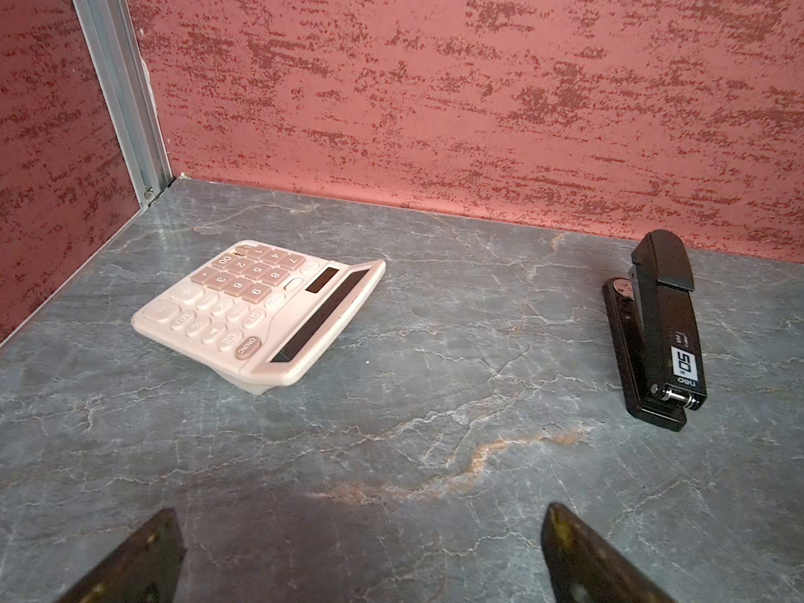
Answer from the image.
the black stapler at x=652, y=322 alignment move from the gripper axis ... right 20 cm / down 3 cm
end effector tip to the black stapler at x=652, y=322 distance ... 26 cm
